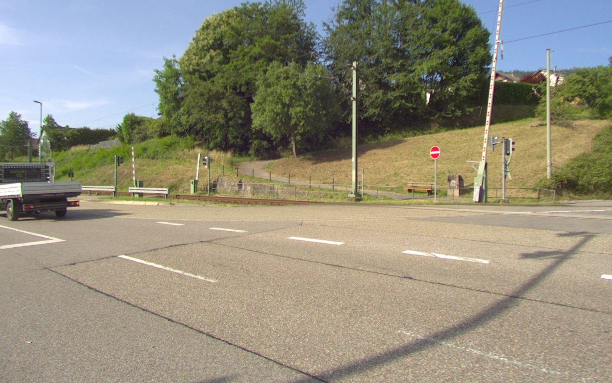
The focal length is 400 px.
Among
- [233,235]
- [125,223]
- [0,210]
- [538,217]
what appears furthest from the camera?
[0,210]

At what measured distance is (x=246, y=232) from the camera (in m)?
10.7

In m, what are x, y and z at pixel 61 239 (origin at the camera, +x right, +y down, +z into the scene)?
(-6.21, 1.19, 9.92)

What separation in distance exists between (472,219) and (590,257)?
18.0 feet

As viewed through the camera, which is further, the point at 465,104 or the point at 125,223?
the point at 465,104

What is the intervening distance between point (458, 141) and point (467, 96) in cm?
821

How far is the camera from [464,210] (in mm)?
16025

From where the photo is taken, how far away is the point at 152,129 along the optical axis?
56518 mm

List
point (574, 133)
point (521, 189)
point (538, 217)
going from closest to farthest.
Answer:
1. point (538, 217)
2. point (521, 189)
3. point (574, 133)

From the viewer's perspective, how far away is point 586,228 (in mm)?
10455

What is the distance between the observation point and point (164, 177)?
40071 mm

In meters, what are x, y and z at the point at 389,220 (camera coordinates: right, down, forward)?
(2.63, 0.88, 12.96)

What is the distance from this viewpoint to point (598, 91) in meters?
38.9

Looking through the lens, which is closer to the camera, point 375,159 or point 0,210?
point 0,210

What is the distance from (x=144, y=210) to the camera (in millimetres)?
18762

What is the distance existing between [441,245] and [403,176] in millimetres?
21488

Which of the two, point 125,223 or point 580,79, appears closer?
point 125,223

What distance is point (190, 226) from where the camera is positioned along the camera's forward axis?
12.5 metres

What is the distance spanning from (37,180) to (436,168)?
2469 cm

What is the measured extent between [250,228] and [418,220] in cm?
526

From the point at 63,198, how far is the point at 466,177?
2370 centimetres

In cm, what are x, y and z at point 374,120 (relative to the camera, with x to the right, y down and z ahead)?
(704, -722, 4205)

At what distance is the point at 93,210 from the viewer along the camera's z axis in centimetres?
1954
